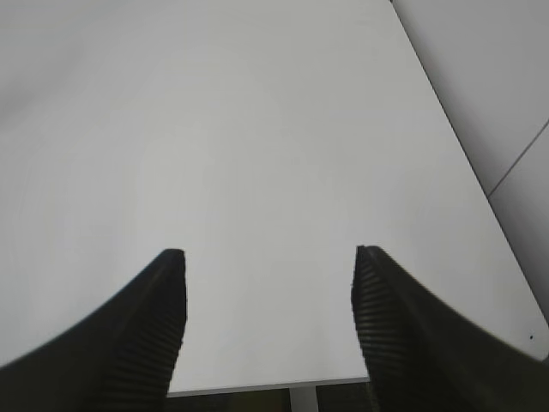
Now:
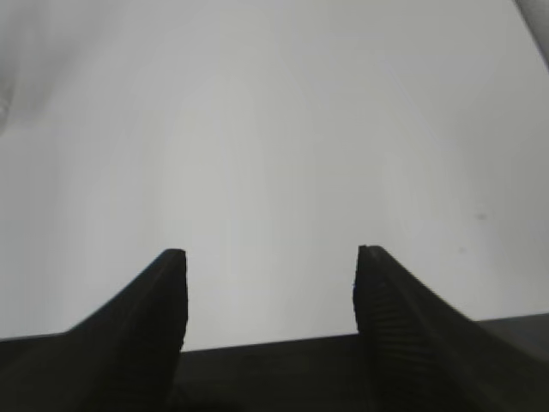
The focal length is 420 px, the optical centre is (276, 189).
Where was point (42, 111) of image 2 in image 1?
out of view
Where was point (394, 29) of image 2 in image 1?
[336, 106]
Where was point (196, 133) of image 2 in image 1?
[145, 175]
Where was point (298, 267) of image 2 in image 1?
[234, 307]
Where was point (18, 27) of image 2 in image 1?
out of view
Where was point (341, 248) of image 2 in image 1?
[278, 291]
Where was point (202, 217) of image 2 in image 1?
[140, 254]
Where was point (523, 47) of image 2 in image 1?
[444, 131]
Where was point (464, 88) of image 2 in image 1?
[394, 159]
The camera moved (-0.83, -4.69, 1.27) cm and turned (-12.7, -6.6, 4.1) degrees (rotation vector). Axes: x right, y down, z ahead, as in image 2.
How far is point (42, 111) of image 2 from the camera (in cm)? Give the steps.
Match in image 1: out of view, so can't triangulate
Estimated depth ≈ 44.2 cm
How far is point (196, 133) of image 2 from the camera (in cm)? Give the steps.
Match in image 1: (145, 175)
Lens distortion: small
Without the rotation = (145, 175) rotated by (12.7, 6.6, -4.1) degrees = (190, 89)
Shift in y = 89 - 133 = -44 px
Pixels from centre = 89 - 189 = -100 px
Depth = (focal length * move down - pixels from centre * move ahead) / shift = (420 * (-4.69) - (-100) * 1.27) / (-44) = (-1969.8 - (-127)) / (-44) = -1842.8 / (-44) = 41.9 cm
